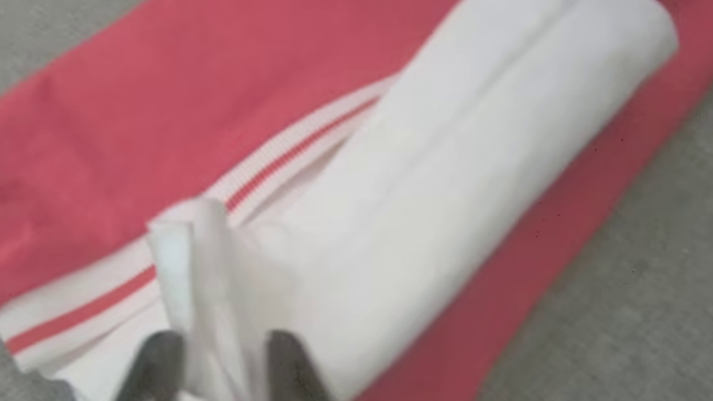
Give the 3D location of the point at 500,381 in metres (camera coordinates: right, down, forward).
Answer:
(0.032, 0.040, 0.151)

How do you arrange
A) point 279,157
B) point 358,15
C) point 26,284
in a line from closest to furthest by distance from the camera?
point 26,284 → point 279,157 → point 358,15

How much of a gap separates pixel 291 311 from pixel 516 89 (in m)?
0.06

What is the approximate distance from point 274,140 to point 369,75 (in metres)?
0.03

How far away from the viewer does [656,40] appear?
14.8cm

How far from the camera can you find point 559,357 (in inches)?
6.09

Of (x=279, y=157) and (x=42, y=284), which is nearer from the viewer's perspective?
(x=42, y=284)

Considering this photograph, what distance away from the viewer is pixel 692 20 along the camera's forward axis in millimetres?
197

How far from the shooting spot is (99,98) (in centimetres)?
16.2

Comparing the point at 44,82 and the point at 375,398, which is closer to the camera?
the point at 375,398

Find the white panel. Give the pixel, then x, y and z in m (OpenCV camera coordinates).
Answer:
(499, 97), at (0.027, -0.020, 0.142)

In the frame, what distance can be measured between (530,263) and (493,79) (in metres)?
0.04

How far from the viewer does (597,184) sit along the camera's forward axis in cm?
17.2

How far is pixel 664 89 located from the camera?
186 millimetres

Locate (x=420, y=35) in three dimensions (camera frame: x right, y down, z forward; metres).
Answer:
(0.015, -0.041, 0.178)

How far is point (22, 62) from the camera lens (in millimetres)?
213

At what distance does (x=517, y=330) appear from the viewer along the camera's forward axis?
6.21 inches

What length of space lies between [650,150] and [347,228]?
0.09 meters
